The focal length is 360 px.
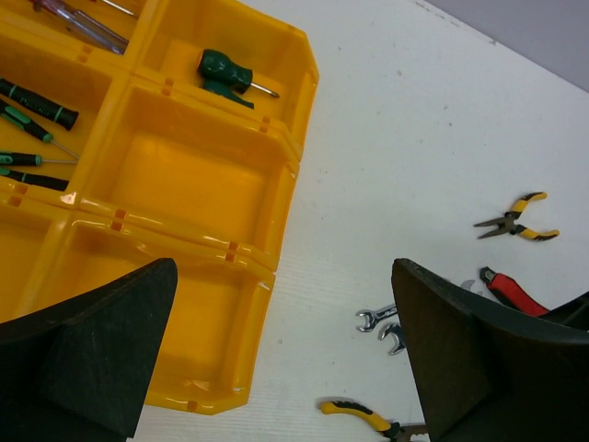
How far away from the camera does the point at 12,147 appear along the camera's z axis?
0.307 meters

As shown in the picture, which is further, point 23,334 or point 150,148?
point 150,148

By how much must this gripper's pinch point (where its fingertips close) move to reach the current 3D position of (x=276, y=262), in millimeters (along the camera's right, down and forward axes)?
(-14, 19, 194)

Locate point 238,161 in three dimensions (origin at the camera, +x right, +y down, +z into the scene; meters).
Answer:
(-0.061, -0.067, 0.376)

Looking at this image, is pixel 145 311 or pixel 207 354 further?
pixel 207 354

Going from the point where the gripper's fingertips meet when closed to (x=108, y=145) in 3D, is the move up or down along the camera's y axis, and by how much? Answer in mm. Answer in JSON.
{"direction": "up", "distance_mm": 78}

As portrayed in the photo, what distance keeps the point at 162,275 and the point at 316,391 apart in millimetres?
287

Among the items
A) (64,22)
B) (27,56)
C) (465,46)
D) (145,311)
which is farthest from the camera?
(465,46)

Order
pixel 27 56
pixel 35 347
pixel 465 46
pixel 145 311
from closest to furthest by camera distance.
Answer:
pixel 35 347, pixel 145 311, pixel 27 56, pixel 465 46

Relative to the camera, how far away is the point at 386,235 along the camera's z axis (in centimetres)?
44.4

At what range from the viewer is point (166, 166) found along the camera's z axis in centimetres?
35.9

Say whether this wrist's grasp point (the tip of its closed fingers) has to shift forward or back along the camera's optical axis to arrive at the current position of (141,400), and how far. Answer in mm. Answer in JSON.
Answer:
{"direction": "back", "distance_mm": 31}

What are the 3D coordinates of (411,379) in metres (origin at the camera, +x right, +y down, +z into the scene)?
(0.133, 0.179, 0.414)

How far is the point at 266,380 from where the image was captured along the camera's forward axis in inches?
13.91

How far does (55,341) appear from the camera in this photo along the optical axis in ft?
0.254

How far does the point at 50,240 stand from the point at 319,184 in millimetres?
274

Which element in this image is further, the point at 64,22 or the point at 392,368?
the point at 392,368

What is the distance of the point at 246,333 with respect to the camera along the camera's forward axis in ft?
1.037

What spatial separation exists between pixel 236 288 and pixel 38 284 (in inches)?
6.52

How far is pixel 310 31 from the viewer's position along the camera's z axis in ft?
1.544

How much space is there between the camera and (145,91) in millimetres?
292

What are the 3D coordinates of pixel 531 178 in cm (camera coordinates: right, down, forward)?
(37.8, -7.7, 57.4)

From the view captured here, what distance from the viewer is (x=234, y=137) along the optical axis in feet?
1.095

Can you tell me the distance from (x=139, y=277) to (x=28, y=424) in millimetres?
52

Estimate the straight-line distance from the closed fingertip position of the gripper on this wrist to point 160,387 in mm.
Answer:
182

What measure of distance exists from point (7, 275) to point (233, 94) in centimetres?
25.8
